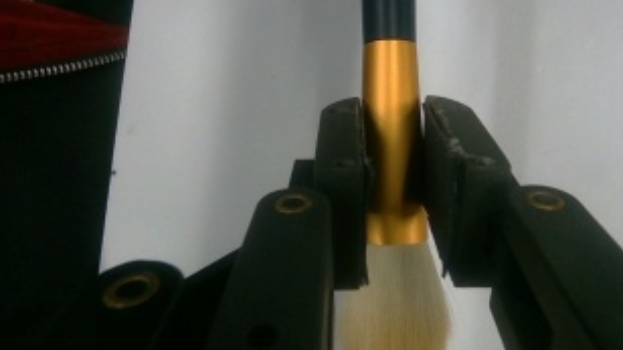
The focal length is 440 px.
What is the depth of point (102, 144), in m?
0.20
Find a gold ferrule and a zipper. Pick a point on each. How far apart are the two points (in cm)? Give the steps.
Gold ferrule: pixel (389, 65), depth ~ 8.6 cm
Zipper: pixel (63, 67), depth ~ 19.8 cm
Gap in the image plane ~ 14.2 cm
Depth gap = 19.8 - 8.6 = 11.2 cm
Straight-line distance = sqrt(gap in the image plane**2 + depth gap**2) = sqrt(14.2**2 + 11.2**2) = 18.1 cm
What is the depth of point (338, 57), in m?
0.19
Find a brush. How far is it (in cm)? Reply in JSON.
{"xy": [393, 320], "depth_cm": 9.0}
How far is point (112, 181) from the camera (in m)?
0.19
